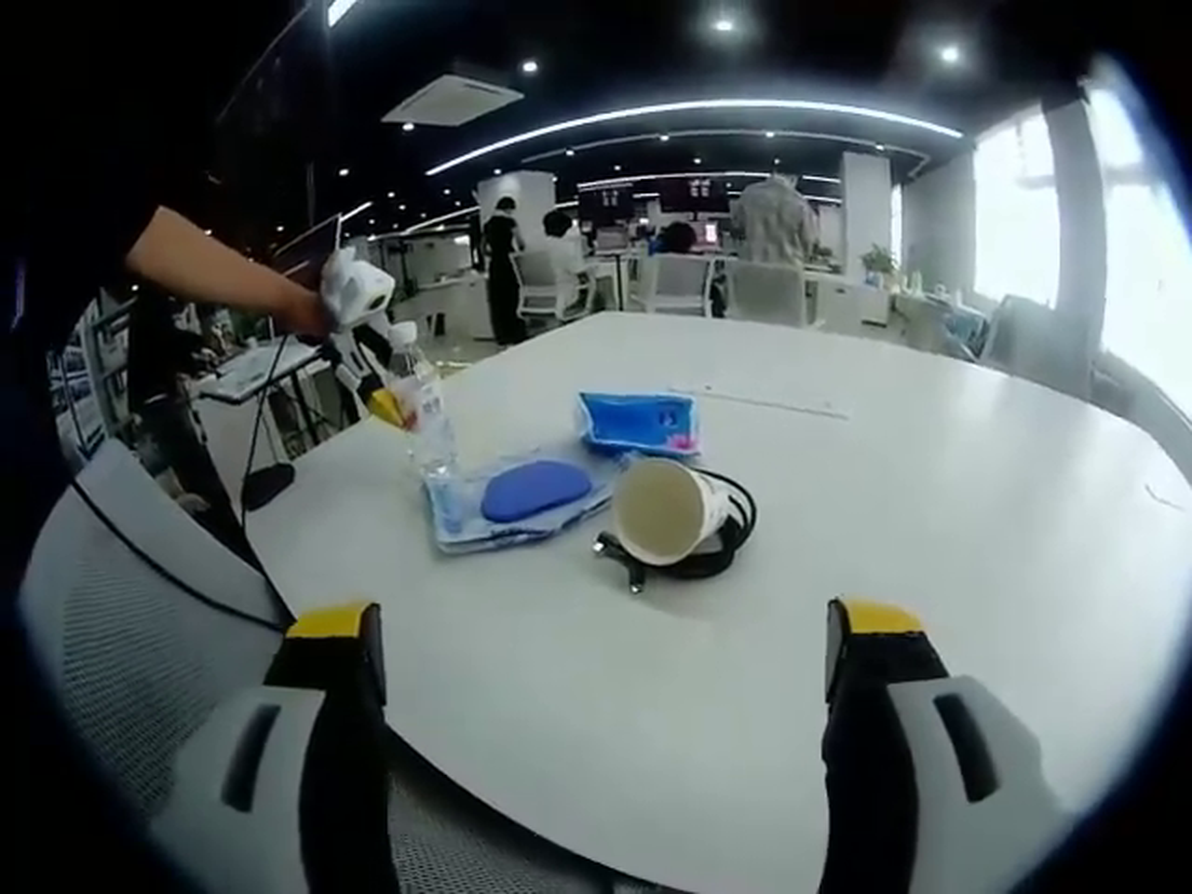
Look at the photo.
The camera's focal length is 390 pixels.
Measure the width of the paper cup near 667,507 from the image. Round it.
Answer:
Best guess: 7 cm.
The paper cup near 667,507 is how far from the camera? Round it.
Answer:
Approximately 26 cm.
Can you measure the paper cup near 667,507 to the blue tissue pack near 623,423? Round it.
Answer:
Close to 19 cm.
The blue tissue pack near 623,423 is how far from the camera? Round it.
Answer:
The camera is 44 cm from the blue tissue pack near 623,423.
